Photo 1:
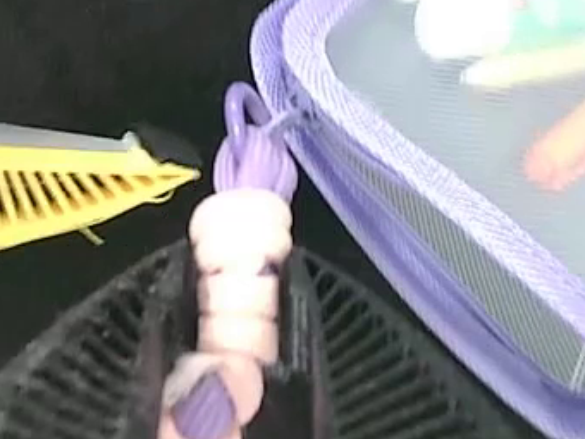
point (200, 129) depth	285 mm.
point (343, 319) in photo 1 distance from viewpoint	118 mm.
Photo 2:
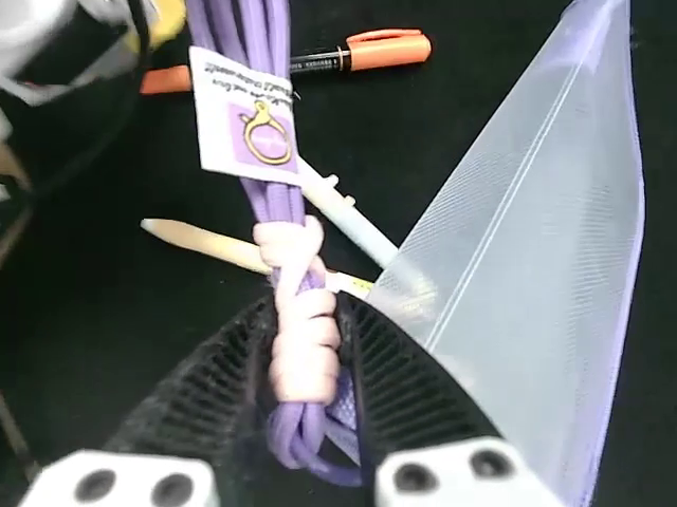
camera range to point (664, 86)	267 mm.
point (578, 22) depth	255 mm.
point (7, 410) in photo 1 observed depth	92 mm.
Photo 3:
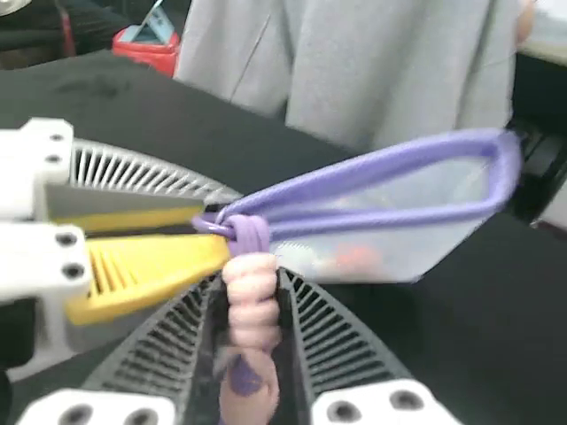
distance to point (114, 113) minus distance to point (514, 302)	191 mm.
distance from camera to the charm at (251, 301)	121 mm.
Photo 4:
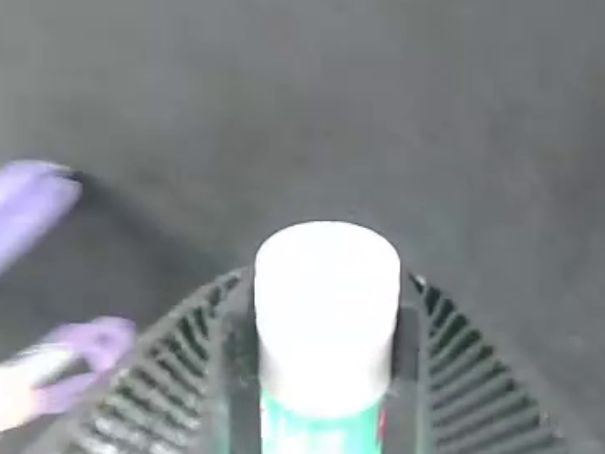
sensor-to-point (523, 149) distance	266 mm.
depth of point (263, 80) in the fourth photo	302 mm.
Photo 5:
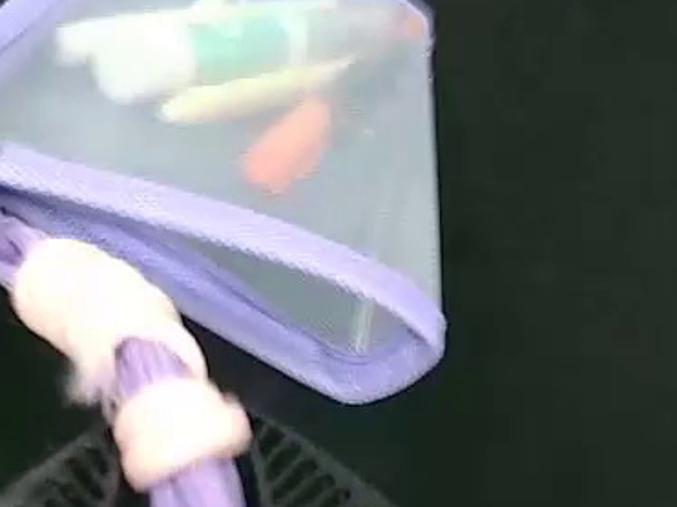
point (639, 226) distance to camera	367 mm.
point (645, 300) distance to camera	364 mm.
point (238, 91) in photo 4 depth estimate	306 mm.
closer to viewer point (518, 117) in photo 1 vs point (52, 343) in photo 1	Point (52, 343) in photo 1.
